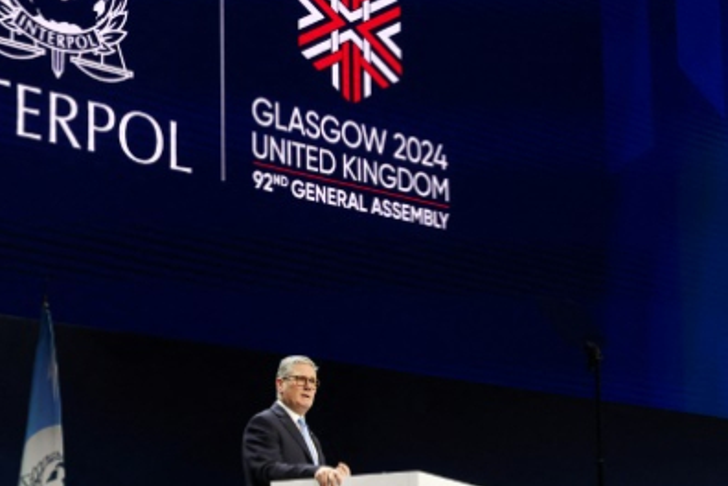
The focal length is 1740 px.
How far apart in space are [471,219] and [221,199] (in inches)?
49.7

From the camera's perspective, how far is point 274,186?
6.41 metres

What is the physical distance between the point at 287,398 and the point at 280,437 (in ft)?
0.50

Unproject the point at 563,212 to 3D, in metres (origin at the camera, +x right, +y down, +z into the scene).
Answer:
(0.85, -0.13, 7.43)

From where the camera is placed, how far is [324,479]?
455 cm

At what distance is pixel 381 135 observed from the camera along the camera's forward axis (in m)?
6.83

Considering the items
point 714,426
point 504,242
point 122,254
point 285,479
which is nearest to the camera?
point 285,479

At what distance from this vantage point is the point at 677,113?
8.12m

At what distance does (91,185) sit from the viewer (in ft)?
19.4

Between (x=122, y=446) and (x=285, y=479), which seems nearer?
(x=285, y=479)

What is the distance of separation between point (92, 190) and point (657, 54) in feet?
10.7

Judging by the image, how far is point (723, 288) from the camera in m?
8.03

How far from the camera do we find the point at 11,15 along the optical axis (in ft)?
19.3

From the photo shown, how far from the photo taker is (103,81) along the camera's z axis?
605 centimetres

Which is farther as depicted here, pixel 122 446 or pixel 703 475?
pixel 703 475

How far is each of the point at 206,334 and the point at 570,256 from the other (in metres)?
1.95

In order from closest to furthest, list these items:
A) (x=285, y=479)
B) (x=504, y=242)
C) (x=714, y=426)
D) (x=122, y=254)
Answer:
(x=285, y=479)
(x=122, y=254)
(x=504, y=242)
(x=714, y=426)

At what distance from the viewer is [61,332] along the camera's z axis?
6.20 meters

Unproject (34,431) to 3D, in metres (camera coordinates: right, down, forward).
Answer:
(-1.07, 0.61, 5.67)

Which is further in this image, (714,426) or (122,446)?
(714,426)

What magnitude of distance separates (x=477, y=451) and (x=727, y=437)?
1.65m

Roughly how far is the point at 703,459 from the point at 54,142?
3921mm

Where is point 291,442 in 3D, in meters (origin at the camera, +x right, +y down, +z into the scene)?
(-0.22, 0.59, 5.17)
